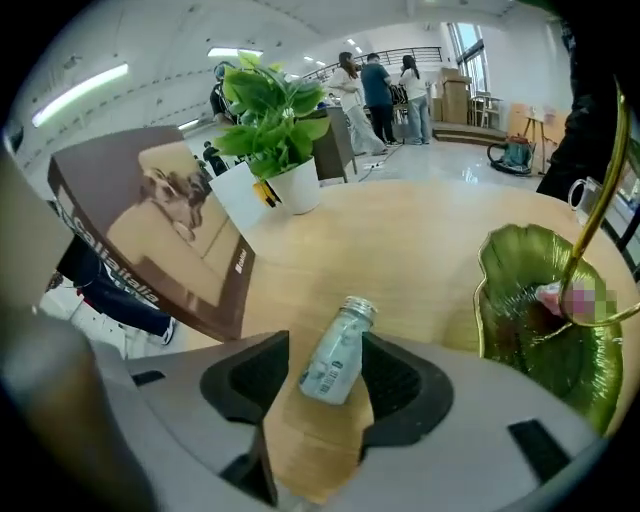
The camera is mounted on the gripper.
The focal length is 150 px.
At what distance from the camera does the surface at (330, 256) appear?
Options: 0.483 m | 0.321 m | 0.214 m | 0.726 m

0.214 m

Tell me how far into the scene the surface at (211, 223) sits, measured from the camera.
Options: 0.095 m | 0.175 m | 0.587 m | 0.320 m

0.175 m

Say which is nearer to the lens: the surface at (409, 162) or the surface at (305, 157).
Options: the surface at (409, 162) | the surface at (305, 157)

the surface at (305, 157)

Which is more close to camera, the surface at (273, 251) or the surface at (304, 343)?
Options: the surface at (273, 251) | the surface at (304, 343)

the surface at (304, 343)

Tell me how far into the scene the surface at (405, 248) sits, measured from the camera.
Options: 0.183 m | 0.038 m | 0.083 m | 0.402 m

0.183 m

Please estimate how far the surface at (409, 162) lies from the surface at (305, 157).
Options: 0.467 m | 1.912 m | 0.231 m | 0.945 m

1.912 m

